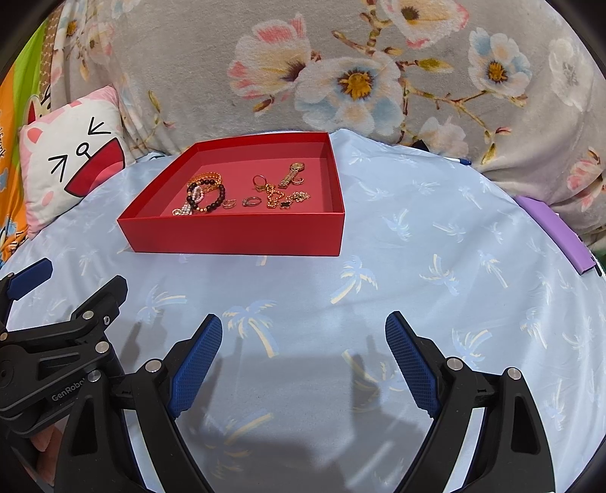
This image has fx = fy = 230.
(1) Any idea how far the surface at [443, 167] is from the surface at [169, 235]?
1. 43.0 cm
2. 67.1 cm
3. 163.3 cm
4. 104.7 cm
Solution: 1
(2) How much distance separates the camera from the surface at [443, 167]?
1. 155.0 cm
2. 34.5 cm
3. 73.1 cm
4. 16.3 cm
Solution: 2
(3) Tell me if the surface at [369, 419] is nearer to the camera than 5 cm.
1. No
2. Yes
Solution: 1
